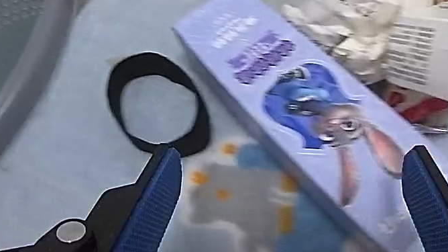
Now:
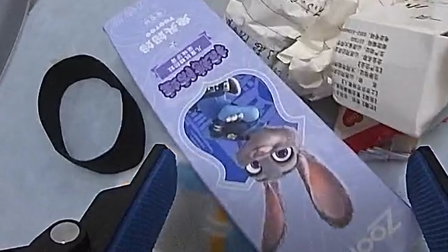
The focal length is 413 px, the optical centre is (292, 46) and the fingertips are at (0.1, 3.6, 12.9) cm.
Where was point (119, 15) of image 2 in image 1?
[187, 16]
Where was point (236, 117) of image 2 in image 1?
[308, 97]
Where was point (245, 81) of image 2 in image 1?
[312, 69]
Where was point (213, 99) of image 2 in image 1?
[286, 84]
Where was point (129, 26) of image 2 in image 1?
[199, 26]
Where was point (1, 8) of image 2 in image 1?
[51, 14]
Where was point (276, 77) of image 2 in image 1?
[338, 65]
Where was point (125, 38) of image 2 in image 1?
[196, 36]
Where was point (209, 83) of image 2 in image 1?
[281, 71]
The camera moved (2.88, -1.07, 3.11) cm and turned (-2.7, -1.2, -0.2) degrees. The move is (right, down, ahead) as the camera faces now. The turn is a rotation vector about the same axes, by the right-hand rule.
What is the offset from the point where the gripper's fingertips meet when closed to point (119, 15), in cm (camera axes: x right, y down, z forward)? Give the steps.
In image 1: (187, 16)
Lens distortion: too large to triangulate
Depth by eye ≈ 17.3 cm
Right of the camera ≈ -7.8 cm
Down from the camera ≈ -1.4 cm
Offset = (right, down, depth) − fingertips = (-7.8, -1.4, 17.3) − (0.1, 3.6, 12.9) = (-7.9, -5.0, 4.4) cm
Would the fingertips close on that exact spot? no
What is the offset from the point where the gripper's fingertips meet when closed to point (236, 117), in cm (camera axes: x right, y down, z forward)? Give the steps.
In image 1: (308, 97)
Lens distortion: small
Without the rotation = (308, 97) rotated by (2.7, 1.2, 0.2) degrees = (316, 77)
Disparity in x = 316 − 236 = 80 px
Pixels from centre = 316 − 292 = 24 px
Depth = (focal length × move right − pixels from centre × move ahead) / disparity = (413 × 2.88 − 24 × 3.11) / 80 = (1189.44 − 74.64) / 80 = 1114.8 / 80 = 13.9 cm
Right of the camera = (x − centre x) × depth / focal length = (236 − 292) × 13.9 / 413 = -1.9 cm
Down from the camera = (y − centre y) × depth / focal length = (117 − 46) × 13.9 / 413 = 2.4 cm
Offset = (right, down, depth) − fingertips = (-1.9, 2.4, 13.9) − (0.1, 3.6, 12.9) = (-2.0, -1.2, 1.0) cm
Would the fingertips close on that exact spot? maybe
